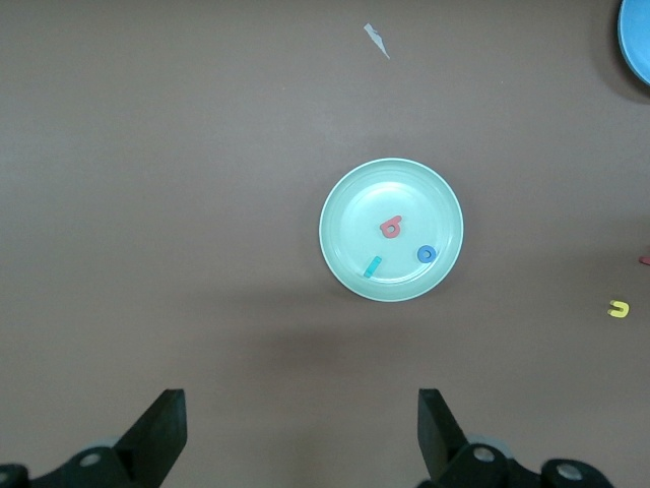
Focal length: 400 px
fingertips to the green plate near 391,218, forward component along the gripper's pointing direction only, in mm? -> About 400 millimeters.
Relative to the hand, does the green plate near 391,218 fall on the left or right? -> Right.
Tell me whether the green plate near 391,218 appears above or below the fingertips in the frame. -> Above.
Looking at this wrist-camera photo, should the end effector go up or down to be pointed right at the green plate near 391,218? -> Up.
